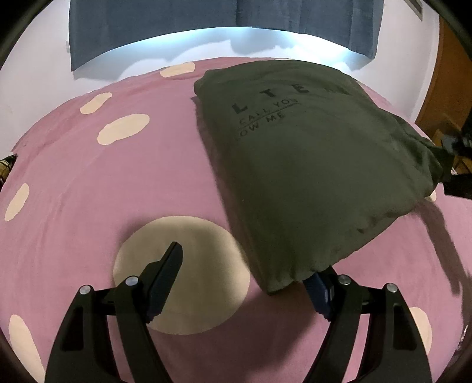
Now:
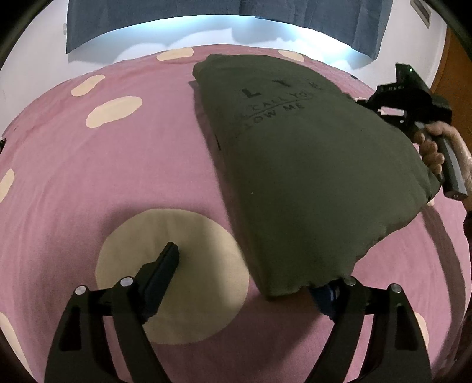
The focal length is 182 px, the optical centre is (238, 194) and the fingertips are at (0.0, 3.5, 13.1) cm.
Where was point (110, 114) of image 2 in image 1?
[120, 131]
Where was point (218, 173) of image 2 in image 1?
[220, 181]
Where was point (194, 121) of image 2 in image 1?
[197, 135]
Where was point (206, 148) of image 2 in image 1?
[208, 159]
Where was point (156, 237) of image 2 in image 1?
[166, 239]
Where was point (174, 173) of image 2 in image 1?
[181, 182]
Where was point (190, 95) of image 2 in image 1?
[193, 111]
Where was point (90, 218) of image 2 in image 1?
[106, 225]
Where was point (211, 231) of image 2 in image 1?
[215, 233]
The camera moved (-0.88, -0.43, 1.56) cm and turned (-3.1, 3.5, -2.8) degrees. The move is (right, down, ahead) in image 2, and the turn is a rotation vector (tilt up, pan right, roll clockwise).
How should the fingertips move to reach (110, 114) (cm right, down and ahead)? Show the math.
In image 1: (120, 131)
Lens distortion: too large to triangulate
Estimated depth ≈ 19.5 cm
Right of the camera ≈ -18.6 cm
Down from the camera ≈ -11.7 cm
Offset = (right, down, depth) - fingertips = (-18.6, -11.7, 19.5) - (0.0, 3.5, 13.1) = (-18.6, -15.2, 6.4) cm
Between the fingers? no
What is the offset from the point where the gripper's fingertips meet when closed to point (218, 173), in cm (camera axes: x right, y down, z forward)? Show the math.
In image 1: (220, 181)
Lens distortion: small
Without the rotation = (220, 181) rotated by (3.1, -3.5, 2.8) degrees = (209, 170)
Shift in x = 209 - 218 = -9 px, too small to triangulate
Estimated depth ≈ 15.3 cm
Right of the camera = (x - centre x) · depth / focal length = (218 - 238) · 15.3 / 182 = -1.7 cm
Down from the camera = (y - centre y) · depth / focal length = (173 - 194) · 15.3 / 182 = -1.8 cm
Offset = (right, down, depth) - fingertips = (-1.7, -1.8, 15.3) - (0.0, 3.5, 13.1) = (-1.7, -5.3, 2.2) cm
Between the fingers? no
